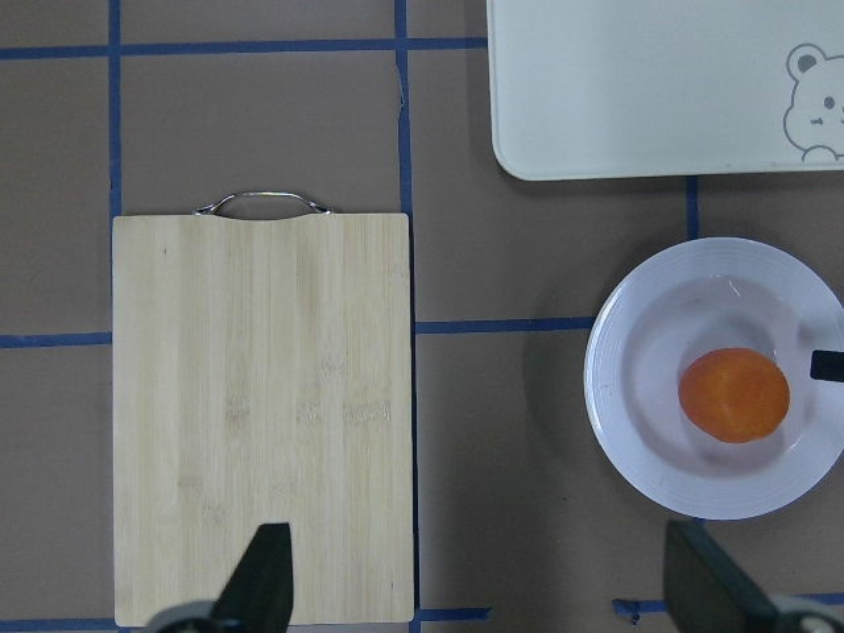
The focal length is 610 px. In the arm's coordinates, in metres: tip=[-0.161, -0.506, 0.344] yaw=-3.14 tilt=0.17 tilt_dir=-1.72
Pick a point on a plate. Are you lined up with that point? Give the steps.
Plate: at (714, 293)
Where the gripper would land: (434, 411)
Gap right in the picture ≈ 0.230 m
Gap up in the picture ≈ 0.094 m
Picture right, in the arm's axes = (cos(yaw), sin(yaw)) = (cos(-3.14), sin(-3.14)) = (-1.000, -0.002)
Picture up, in the arm's axes = (-sin(yaw), cos(yaw)) = (0.002, -1.000)
Move = gap right × picture right + gap up × picture up = 0.230 × (-1.000, -0.002) + 0.094 × (0.002, -1.000) = (-0.230, -0.094) m
Goal = tip + move = (-0.161, -0.506) + (-0.230, -0.094) = (-0.391, -0.600) m
Distance to move = √((-0.230)² + (-0.094)²) = 0.248 m
Lined up (within 0.02 m)? 0.248 ≥ 0.02, so no
